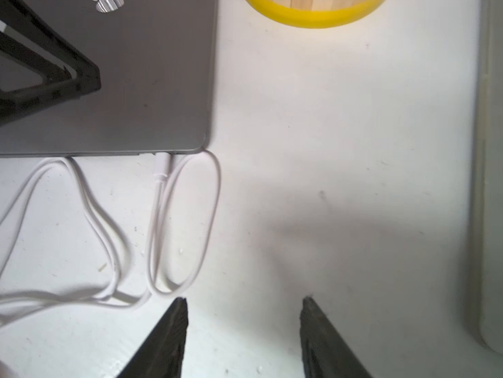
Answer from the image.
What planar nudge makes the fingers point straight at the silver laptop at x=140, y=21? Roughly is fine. left: 0.10 m, then up: 0.11 m
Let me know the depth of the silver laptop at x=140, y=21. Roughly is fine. 0.22 m
